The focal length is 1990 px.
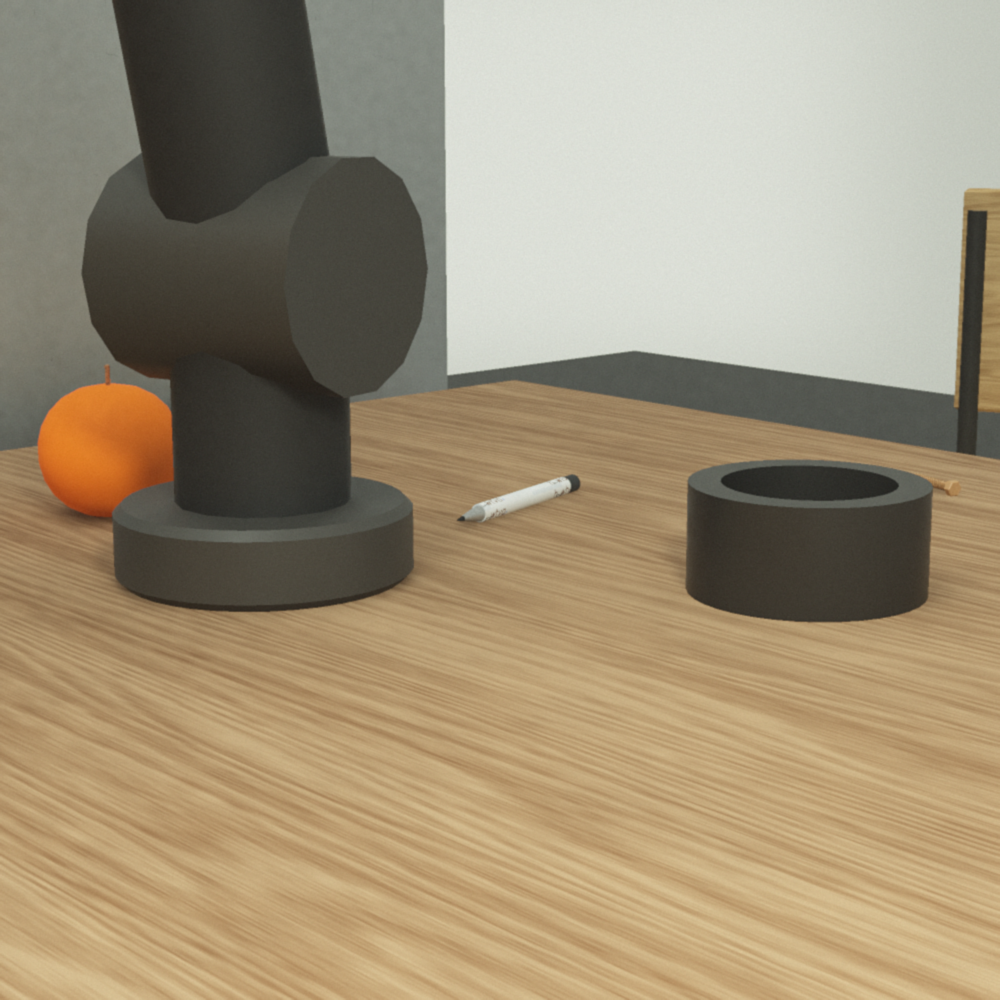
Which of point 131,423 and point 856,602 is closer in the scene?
point 856,602

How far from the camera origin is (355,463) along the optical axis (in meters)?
1.15

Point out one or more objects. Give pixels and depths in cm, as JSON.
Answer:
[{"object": "bolt", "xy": [945, 486], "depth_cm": 105.7}, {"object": "pen", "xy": [522, 499], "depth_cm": 102.1}]

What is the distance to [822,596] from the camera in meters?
0.81

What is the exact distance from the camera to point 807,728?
0.68 metres

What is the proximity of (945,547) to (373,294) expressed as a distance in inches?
11.94

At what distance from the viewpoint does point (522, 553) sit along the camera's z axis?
3.061 ft

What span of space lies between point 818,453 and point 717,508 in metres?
0.36

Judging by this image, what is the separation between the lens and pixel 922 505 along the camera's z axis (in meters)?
0.83

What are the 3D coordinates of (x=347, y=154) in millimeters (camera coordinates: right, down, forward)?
(-111, -251, 1441)

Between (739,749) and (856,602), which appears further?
(856,602)

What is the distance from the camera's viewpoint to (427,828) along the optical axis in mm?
593

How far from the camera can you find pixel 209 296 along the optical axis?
0.82 meters

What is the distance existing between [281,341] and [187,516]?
0.10 m

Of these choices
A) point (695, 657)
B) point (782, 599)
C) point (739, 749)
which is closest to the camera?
point (739, 749)

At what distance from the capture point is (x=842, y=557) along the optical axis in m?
0.81

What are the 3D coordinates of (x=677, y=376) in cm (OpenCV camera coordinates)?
(60.5, -42.1, 676.8)

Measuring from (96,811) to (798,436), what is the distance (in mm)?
710
